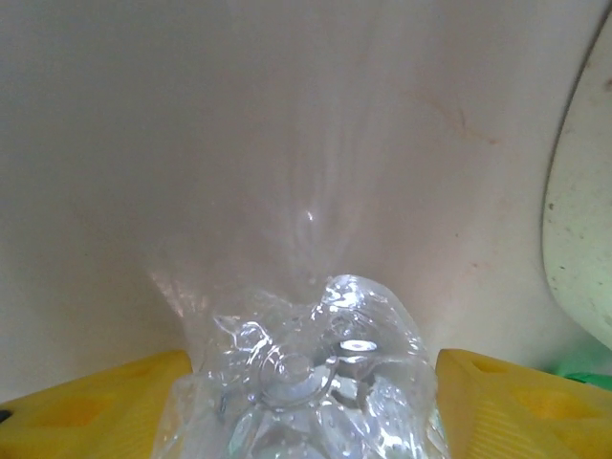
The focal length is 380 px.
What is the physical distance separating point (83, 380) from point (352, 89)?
81 mm

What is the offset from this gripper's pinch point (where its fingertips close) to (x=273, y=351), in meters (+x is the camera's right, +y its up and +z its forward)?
(-0.010, 0.003, 0.003)

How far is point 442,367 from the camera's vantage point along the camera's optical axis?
8.8 cm

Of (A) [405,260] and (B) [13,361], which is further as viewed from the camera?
(A) [405,260]

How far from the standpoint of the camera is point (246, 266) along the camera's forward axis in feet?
0.291

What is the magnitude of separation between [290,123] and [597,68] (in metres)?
0.082

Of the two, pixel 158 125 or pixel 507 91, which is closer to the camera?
pixel 158 125

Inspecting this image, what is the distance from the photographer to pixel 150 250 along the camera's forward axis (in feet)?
0.256

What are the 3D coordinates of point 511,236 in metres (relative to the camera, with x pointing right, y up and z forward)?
(0.066, -0.002, 0.121)

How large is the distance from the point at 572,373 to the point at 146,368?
8.16 inches

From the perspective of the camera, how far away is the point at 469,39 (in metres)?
0.082

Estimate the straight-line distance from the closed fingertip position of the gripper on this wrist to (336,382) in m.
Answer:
0.008

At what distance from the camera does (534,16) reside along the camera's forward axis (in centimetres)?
8.6

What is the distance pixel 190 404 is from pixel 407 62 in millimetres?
94

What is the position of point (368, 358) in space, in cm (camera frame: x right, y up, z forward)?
(1.7, -3.5, 10.2)

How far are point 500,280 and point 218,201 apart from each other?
0.103 m

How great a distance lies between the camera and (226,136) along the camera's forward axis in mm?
73

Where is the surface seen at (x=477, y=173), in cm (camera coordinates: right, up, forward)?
(4.7, 1.5, 10.2)

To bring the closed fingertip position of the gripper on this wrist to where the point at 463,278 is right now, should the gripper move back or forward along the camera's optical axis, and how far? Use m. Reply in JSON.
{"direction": "forward", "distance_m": 0.028}

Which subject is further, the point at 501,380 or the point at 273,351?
the point at 273,351

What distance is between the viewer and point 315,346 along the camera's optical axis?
9.9cm

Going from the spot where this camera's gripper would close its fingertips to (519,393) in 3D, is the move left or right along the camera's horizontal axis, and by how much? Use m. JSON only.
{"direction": "right", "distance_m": 0.038}

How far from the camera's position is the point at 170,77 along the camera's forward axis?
65mm

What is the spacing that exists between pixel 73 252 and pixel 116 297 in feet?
0.044

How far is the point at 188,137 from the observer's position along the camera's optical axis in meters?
0.070
